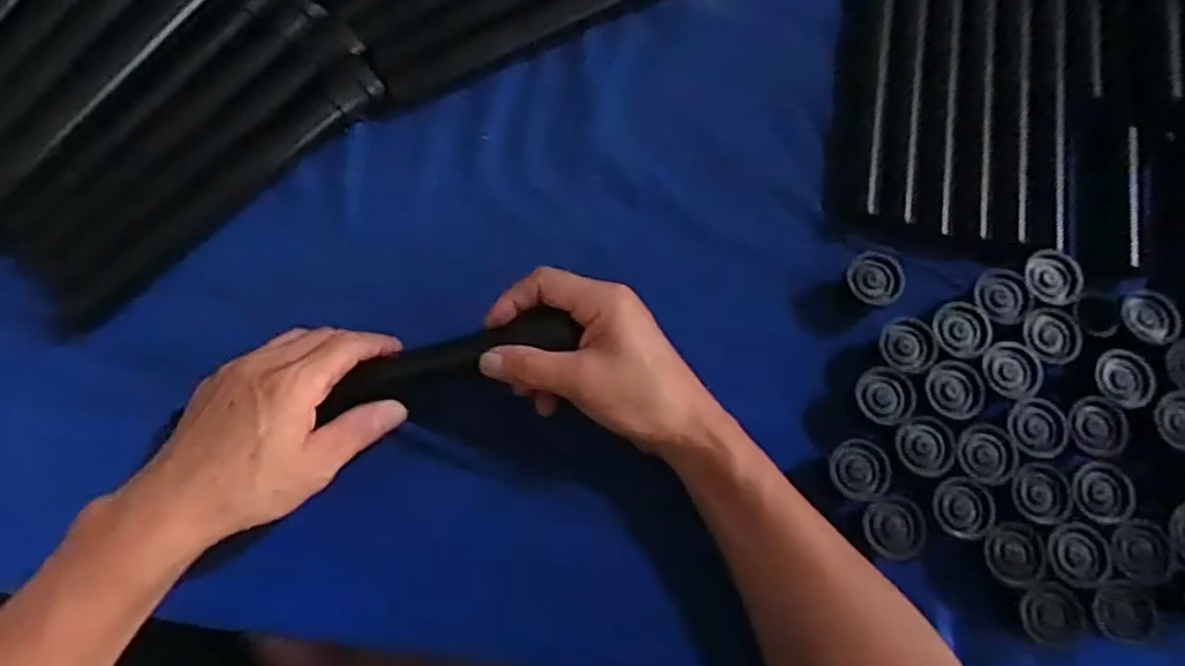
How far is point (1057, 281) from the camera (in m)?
0.44
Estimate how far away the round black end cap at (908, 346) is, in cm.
44.0
